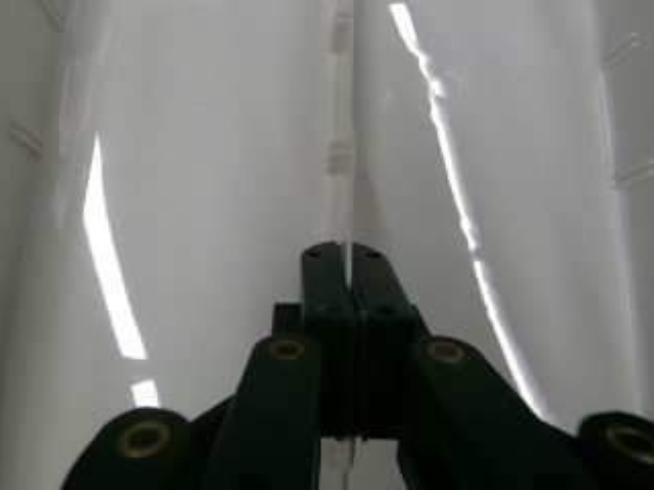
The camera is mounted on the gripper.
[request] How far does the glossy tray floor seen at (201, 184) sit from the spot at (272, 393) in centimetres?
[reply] Approximately 12.9 cm
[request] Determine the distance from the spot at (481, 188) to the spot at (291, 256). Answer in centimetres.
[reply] Approximately 8.4 cm
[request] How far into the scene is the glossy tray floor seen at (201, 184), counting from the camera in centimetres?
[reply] Approximately 17.9 cm
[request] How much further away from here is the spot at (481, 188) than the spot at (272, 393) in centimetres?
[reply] Approximately 12.1 cm
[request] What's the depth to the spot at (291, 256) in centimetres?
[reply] Approximately 17.7 cm
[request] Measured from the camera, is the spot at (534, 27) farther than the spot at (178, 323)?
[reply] Yep
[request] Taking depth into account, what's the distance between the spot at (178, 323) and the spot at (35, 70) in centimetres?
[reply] Approximately 11.6 cm
